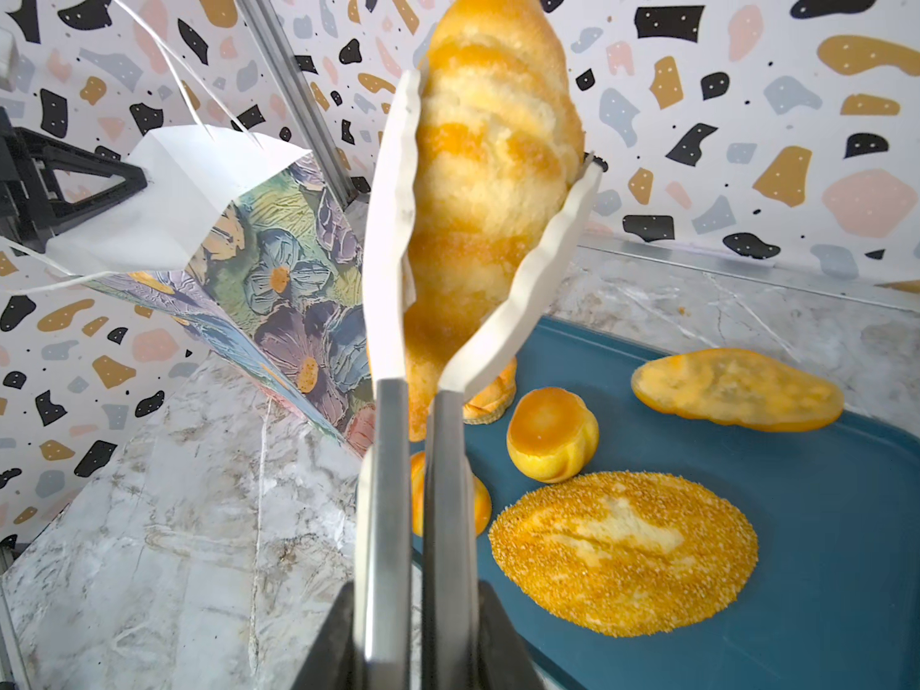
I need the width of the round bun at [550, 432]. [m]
0.068 metres
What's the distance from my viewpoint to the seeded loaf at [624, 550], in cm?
26.0 centimetres
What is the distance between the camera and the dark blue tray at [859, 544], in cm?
27.6 centimetres
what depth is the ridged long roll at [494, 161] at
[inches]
5.0 inches
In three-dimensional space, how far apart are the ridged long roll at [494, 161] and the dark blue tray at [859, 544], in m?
0.354 metres
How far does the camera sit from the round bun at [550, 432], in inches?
12.8 inches
